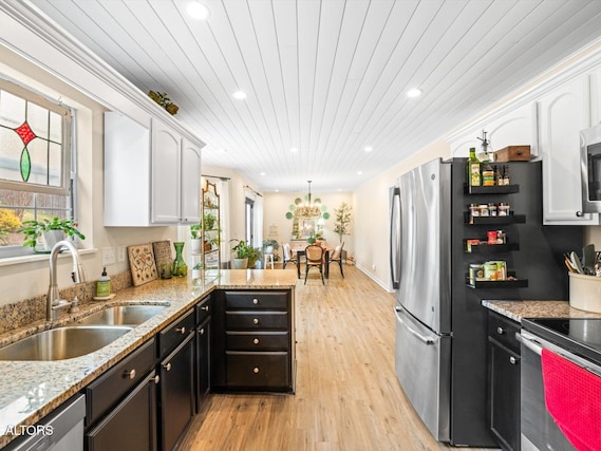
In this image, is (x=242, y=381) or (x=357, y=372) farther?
(x=357, y=372)

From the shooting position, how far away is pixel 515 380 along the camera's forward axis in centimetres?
160

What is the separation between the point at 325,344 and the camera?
3.35 m

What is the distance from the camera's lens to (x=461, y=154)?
8.52 feet

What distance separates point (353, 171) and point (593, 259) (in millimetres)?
5021

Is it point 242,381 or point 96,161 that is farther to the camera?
point 242,381

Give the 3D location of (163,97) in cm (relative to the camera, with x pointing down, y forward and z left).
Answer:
(-100, 227, 108)

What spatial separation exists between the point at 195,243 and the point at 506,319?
323cm

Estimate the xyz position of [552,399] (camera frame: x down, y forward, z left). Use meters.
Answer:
(0.76, 1.28, -1.09)

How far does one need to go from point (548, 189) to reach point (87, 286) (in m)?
2.95

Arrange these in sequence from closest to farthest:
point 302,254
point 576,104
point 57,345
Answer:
point 57,345 → point 576,104 → point 302,254

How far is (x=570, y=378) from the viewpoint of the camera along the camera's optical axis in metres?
1.20

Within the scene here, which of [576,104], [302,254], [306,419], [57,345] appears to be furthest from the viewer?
[302,254]

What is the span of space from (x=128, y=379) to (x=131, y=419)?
18 cm

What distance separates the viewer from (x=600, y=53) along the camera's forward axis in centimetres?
151

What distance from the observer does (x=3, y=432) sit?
2.22 feet

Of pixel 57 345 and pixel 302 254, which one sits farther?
pixel 302 254

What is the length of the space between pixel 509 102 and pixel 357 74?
111cm

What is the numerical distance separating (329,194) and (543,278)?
8607 millimetres

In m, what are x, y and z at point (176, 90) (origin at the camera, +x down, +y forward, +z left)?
(-1.12, 2.39, 1.02)

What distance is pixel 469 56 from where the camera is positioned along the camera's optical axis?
1942 millimetres

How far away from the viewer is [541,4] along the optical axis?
148 cm

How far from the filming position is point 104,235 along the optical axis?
2.02 meters
